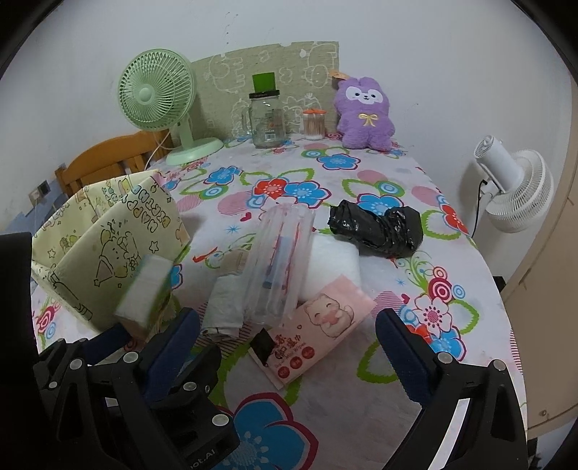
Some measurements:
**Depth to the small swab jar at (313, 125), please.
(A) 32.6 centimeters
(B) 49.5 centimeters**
(B) 49.5 centimeters

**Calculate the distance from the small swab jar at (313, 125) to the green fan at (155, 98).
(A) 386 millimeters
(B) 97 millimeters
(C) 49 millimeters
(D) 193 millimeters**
(A) 386 millimeters

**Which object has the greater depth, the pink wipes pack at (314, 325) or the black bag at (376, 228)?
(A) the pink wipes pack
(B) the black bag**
(B) the black bag

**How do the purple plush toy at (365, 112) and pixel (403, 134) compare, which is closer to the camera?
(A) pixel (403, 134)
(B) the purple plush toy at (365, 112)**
(B) the purple plush toy at (365, 112)

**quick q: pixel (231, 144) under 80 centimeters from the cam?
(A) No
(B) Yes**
(B) Yes

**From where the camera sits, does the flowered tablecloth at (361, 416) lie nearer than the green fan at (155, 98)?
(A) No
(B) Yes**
(B) Yes

